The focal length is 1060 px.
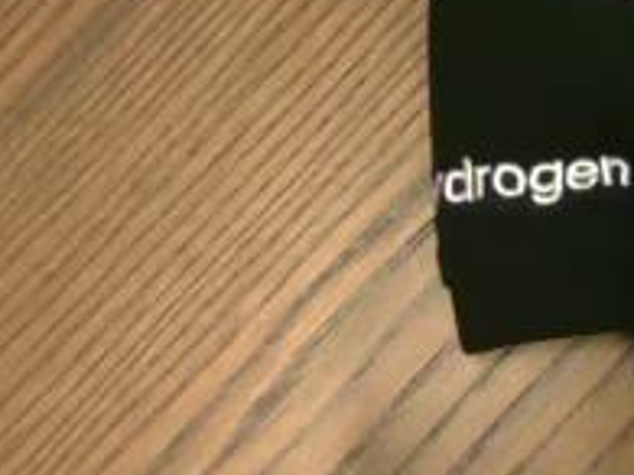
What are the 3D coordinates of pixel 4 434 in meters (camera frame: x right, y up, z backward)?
(-0.074, -0.048, -0.255)

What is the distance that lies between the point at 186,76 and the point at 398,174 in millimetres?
57

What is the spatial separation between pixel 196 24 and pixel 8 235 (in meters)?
0.068

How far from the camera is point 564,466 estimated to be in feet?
0.731

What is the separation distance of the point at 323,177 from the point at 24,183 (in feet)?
0.244

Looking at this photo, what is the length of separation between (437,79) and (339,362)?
0.217 ft

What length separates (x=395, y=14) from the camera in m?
0.246

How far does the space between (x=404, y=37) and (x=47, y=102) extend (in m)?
0.088

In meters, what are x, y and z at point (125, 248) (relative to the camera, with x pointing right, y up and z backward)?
(-0.045, -0.003, -0.254)

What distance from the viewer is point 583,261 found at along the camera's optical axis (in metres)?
0.217

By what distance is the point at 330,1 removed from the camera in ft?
0.820

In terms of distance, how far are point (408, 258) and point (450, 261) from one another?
14 mm

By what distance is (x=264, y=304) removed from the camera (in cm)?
24.4

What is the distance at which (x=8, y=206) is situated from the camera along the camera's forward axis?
0.862 feet

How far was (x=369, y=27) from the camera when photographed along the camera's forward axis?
0.810 ft

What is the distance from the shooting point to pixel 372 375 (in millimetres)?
236

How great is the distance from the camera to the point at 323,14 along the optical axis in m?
0.250

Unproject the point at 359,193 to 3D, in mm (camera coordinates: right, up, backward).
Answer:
(10, 10, -242)
